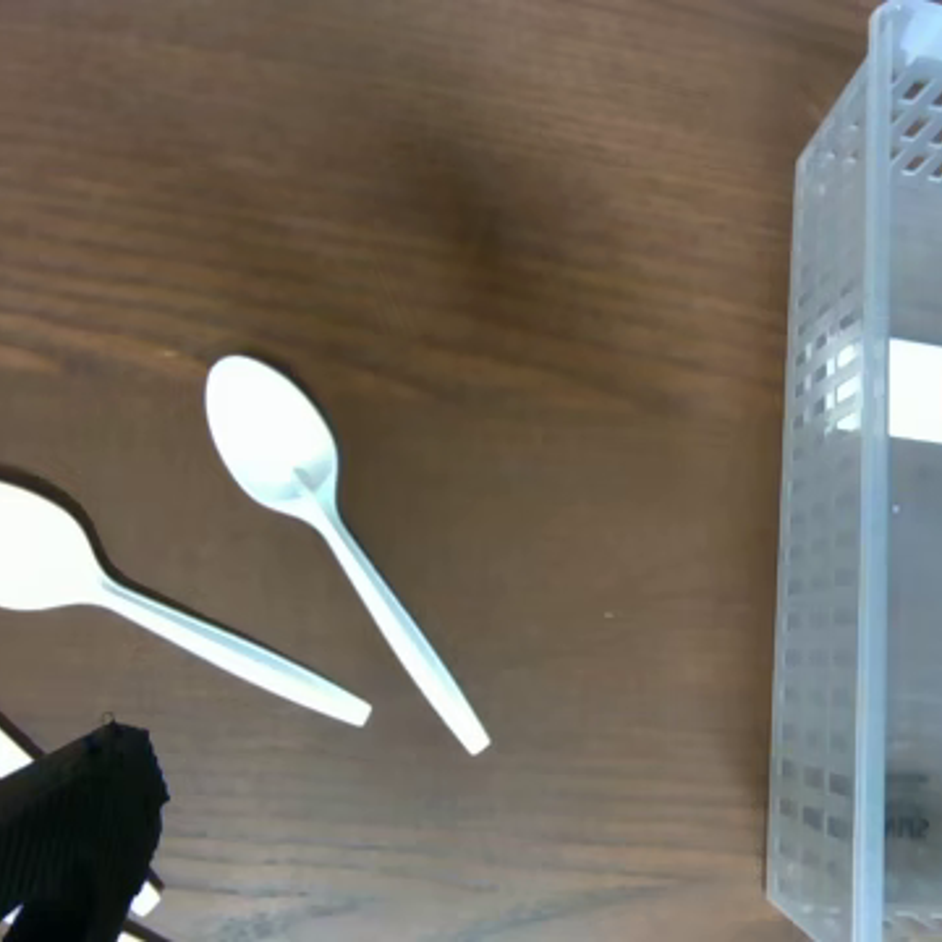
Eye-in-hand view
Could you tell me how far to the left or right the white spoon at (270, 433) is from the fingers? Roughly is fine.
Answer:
Left 10 cm
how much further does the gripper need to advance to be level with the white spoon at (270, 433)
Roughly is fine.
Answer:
Approximately 22 cm
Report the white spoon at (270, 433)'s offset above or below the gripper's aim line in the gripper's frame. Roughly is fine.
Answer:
Down 5 cm
